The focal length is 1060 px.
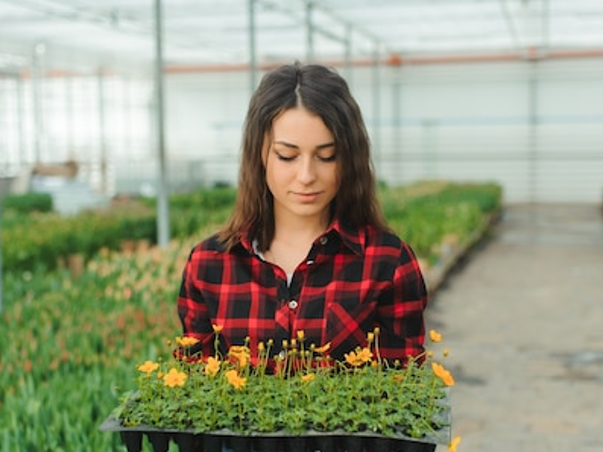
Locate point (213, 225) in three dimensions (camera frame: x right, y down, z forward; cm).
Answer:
(-87, -1, 1046)

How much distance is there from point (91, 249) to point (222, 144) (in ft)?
55.3

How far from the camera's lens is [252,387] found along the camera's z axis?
5.84 ft

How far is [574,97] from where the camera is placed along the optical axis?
76.6 ft

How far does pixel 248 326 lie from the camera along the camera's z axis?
1816mm

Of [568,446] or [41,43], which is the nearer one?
[568,446]

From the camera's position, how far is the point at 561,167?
23.7 metres

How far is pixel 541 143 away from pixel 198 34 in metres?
9.18

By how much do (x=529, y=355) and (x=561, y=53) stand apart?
56.9ft

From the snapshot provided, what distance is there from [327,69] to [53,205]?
15375 mm

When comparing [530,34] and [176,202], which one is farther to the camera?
[530,34]

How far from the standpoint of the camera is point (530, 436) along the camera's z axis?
4.79 meters

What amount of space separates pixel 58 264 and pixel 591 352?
4.01 metres

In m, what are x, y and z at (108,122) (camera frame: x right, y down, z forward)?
(-4.66, -2.51, 25.75)

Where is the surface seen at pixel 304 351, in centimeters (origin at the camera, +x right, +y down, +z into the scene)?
(1, 21, 180)

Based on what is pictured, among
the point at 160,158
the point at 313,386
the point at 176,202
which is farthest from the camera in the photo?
the point at 176,202

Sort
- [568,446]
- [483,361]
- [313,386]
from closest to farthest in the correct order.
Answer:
[313,386] < [568,446] < [483,361]

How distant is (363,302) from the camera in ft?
5.88

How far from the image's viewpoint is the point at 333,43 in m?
21.8

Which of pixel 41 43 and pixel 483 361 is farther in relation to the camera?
pixel 41 43

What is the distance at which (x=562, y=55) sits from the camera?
2295 centimetres

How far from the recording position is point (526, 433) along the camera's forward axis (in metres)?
4.84

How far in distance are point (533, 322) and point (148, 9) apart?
8635mm
